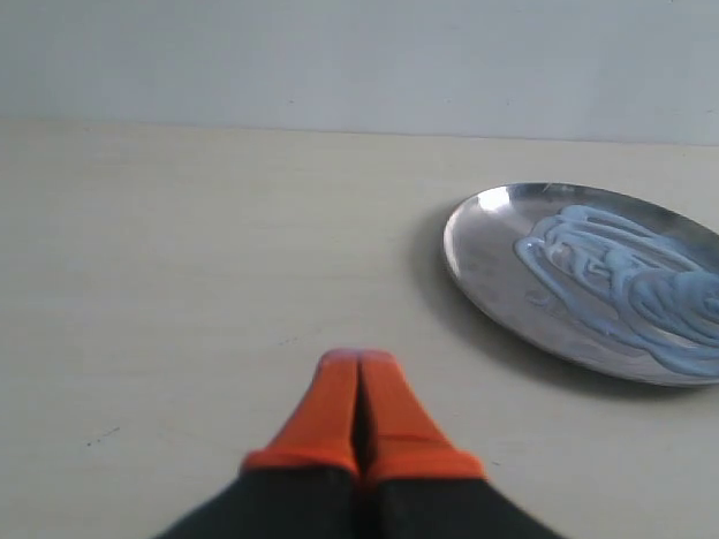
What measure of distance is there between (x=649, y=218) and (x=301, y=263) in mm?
329

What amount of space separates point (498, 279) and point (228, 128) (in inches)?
14.60

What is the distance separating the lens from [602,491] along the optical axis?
0.305 meters

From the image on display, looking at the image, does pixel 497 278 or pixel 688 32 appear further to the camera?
pixel 688 32

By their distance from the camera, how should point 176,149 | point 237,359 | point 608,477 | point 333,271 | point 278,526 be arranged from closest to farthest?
point 278,526, point 608,477, point 237,359, point 333,271, point 176,149

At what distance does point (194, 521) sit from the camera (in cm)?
6.2

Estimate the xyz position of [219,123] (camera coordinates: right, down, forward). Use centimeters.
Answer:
(-16.2, -16.9, 65.3)

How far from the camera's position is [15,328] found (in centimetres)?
36.9

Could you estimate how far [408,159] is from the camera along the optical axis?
2.027 ft

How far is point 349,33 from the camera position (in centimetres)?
60.1

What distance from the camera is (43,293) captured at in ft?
1.306

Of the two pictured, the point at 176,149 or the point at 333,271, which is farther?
the point at 176,149

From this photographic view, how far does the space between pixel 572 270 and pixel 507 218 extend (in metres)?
0.084

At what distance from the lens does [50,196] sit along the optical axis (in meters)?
0.502

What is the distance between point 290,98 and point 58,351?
39.1 cm

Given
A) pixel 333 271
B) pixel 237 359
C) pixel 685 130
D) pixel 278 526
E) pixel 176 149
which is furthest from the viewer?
pixel 685 130

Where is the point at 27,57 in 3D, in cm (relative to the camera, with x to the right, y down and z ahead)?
(-35.1, -22.5, 59.5)

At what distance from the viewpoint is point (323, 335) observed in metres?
0.382

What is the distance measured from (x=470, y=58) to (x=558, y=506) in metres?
0.484

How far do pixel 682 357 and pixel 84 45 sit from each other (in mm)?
620

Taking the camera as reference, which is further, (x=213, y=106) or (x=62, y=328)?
(x=213, y=106)

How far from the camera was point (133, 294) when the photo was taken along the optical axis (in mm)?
403

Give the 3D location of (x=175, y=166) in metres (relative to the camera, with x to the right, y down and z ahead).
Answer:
(-0.184, -0.103, 0.564)
